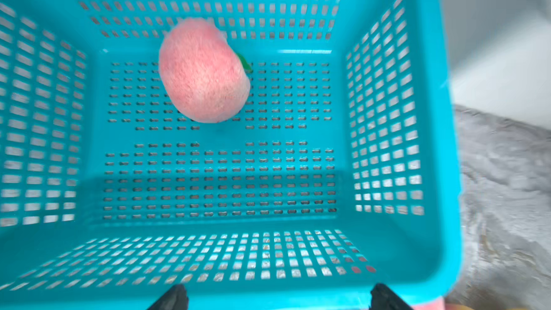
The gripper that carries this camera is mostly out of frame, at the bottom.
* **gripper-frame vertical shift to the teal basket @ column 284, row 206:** down by 0.04 m
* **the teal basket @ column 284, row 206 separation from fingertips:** 0.14 m
